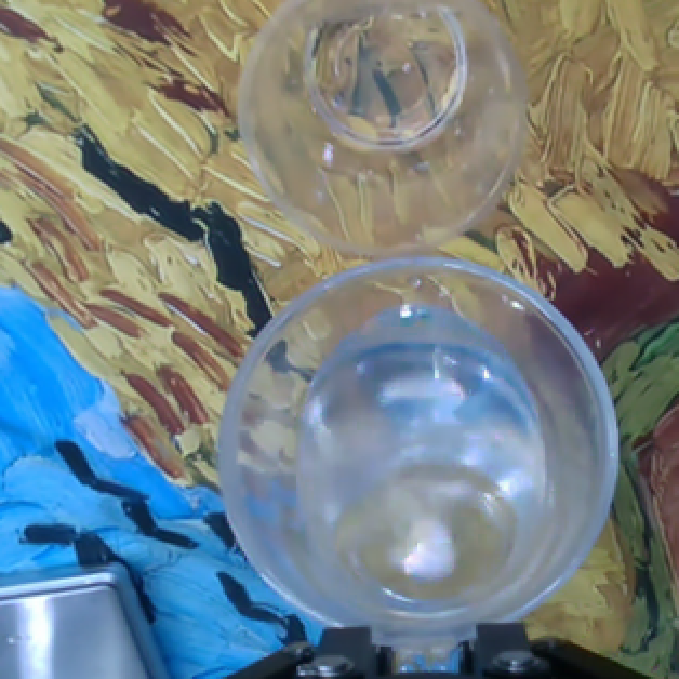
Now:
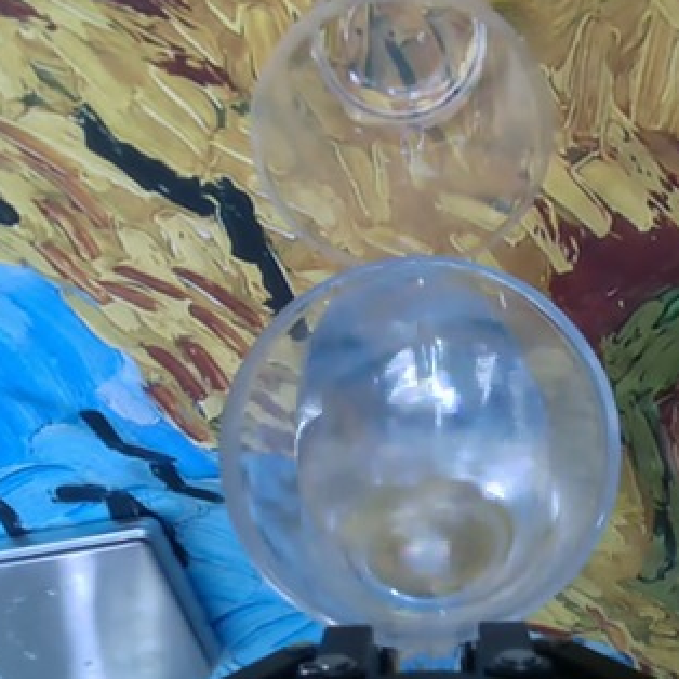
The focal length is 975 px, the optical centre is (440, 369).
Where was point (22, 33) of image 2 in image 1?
[30, 54]
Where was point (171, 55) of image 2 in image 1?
[170, 80]
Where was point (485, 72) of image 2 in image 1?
[465, 103]
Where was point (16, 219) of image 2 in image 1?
[8, 237]
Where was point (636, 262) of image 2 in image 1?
[612, 300]
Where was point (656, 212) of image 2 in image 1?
[630, 248]
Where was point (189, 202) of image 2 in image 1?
[178, 226]
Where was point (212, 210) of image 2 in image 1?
[201, 235]
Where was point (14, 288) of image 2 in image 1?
[0, 310]
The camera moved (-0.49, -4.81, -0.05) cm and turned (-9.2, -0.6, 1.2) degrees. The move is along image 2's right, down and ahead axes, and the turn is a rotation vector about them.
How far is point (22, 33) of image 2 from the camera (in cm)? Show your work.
Match in image 1: (30, 54)
Lens distortion: small
Corrected for the turn = (30, 54) rotated by (9.2, 0.6, -1.2) degrees = (6, -119)
Parallax in y = -119 - 33 = -152 px
Pixels from centre = -119 - 369 = -488 px
Depth = (focal length · move down - pixels from centre · move ahead) / parallax = (975 · (-4.81) - (-488) · (-0.05)) / (-152) = (-4689.75 - 24.4) / (-152) = -4714.15 / (-152) = 31.0 cm
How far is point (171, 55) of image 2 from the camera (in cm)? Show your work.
Match in image 1: (170, 80)
Lens distortion: small
Corrected for the turn = (170, 80) rotated by (9.2, 0.6, -1.2) degrees = (156, -93)
Parallax in y = -93 - 55 = -148 px
Pixels from centre = -93 - 369 = -462 px
Depth = (focal length · move down - pixels from centre · move ahead) / parallax = (975 · (-4.81) - (-462) · (-0.05)) / (-148) = (-4689.75 - 23.1) / (-148) = -4712.85 / (-148) = 31.8 cm
